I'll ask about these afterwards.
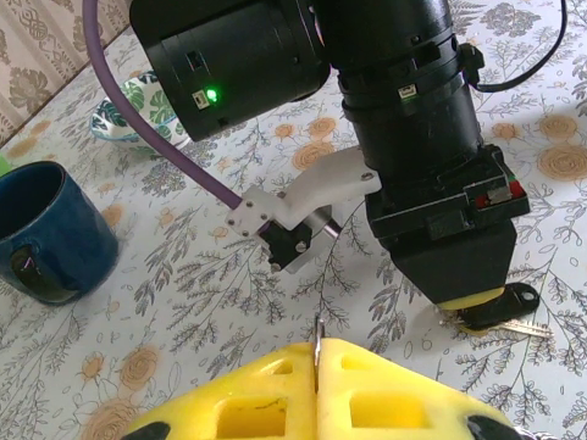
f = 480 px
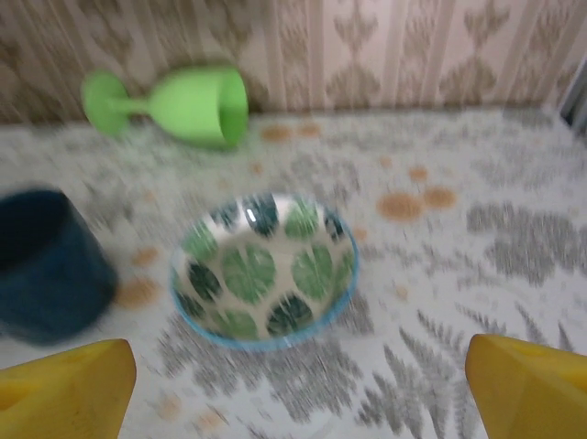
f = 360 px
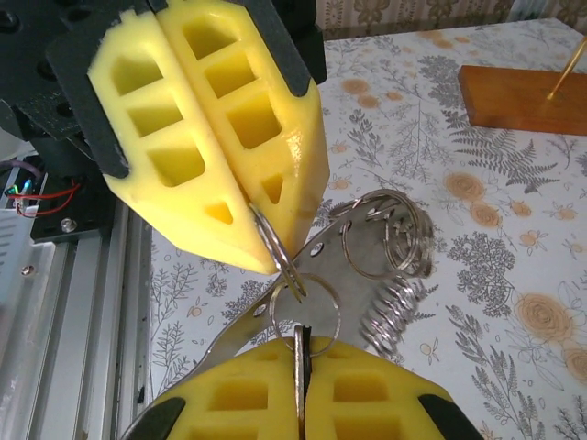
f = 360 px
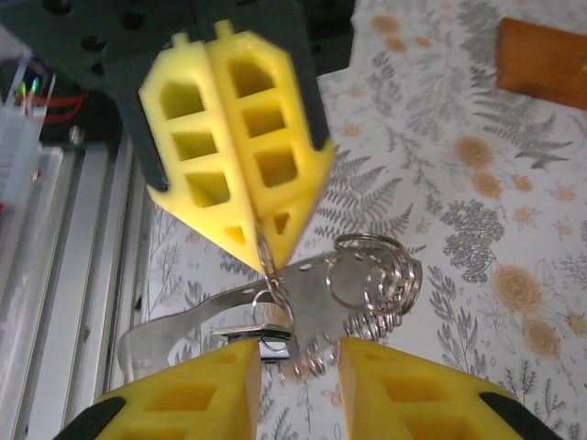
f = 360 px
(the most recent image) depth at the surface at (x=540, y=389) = 26.9 cm
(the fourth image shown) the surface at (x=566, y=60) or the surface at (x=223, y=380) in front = the surface at (x=223, y=380)
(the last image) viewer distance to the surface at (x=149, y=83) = 9.0 cm
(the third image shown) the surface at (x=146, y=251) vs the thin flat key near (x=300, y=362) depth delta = 25.7 cm
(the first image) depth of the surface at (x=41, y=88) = 68.1 cm
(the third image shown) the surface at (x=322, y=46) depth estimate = 13.5 cm
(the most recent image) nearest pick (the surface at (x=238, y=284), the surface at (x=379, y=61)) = the surface at (x=238, y=284)
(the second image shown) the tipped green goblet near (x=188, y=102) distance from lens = 37.9 cm
